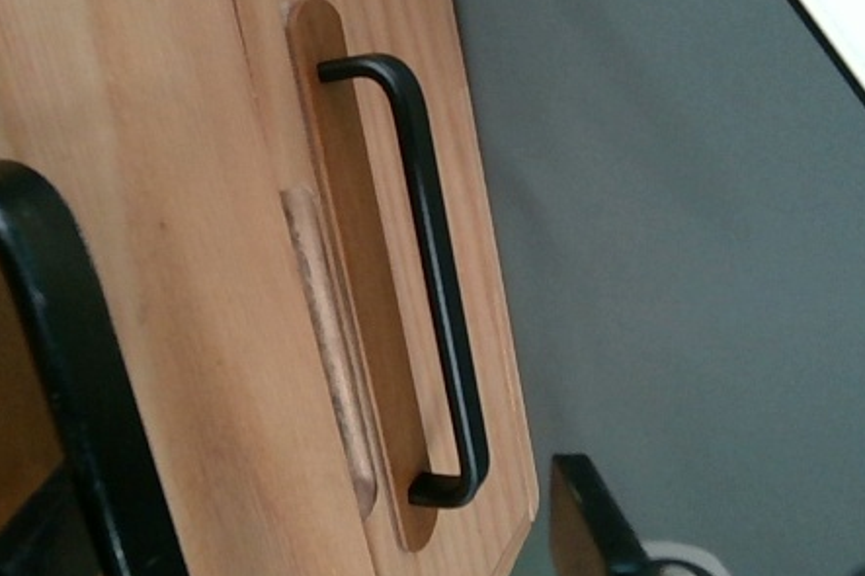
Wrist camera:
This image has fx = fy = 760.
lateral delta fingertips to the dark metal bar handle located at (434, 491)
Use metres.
About 0.034 metres to the right.

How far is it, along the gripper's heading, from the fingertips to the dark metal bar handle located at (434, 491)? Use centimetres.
Still 12.2 centimetres.

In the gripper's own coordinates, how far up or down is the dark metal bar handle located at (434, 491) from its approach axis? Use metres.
The gripper should go 0.070 metres down.

